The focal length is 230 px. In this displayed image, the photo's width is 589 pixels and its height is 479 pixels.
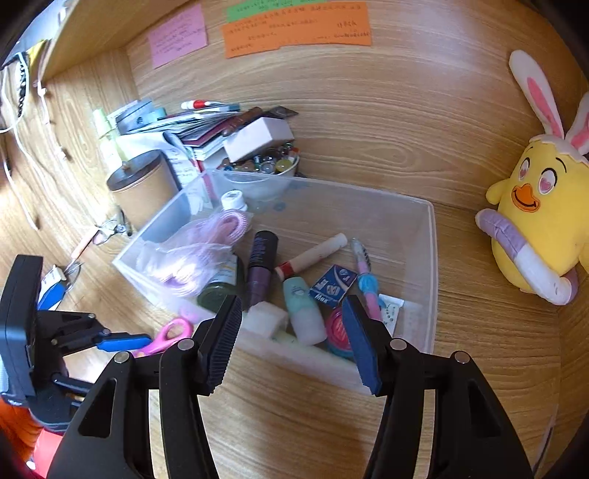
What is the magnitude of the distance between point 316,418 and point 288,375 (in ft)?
0.14

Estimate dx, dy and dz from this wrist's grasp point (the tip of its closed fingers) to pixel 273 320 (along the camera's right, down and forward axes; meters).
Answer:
(-0.013, 0.018, 0.029)

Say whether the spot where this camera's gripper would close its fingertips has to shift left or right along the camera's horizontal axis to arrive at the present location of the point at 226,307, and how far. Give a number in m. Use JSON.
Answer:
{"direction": "left", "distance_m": 0.031}

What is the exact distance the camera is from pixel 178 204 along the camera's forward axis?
229 mm

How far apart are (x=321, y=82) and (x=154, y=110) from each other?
0.33 meters

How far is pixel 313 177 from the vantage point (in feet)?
1.14

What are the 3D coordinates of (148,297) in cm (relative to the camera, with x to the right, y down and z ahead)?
(-16.3, 6.1, 22.1)

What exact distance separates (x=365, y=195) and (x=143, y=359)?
8.07 inches

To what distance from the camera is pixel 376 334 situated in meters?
0.08

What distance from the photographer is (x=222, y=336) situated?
0.08 meters

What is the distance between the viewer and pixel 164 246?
185 millimetres

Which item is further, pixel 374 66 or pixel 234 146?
pixel 234 146

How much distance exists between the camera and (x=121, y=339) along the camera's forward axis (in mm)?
160

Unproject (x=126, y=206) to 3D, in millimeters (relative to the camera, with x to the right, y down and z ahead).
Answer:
(-215, -51, 240)

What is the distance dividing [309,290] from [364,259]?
0.215 ft

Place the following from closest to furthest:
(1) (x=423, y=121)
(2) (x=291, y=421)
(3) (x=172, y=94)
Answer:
(2) (x=291, y=421)
(1) (x=423, y=121)
(3) (x=172, y=94)

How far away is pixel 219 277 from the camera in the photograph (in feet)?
0.57

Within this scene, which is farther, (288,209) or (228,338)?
(288,209)

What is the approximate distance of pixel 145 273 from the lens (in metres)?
0.16

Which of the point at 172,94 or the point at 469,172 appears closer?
the point at 469,172

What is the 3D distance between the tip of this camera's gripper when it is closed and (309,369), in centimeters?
5.7

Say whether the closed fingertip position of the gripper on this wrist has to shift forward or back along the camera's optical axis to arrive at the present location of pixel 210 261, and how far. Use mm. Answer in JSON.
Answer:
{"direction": "forward", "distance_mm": 33}

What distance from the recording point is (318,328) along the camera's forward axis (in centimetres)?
16.1

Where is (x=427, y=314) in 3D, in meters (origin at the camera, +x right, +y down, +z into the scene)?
(0.081, 0.041, 0.112)

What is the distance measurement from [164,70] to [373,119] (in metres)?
0.38

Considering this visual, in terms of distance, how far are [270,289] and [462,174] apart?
0.964 ft

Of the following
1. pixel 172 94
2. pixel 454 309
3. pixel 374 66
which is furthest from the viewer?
pixel 172 94
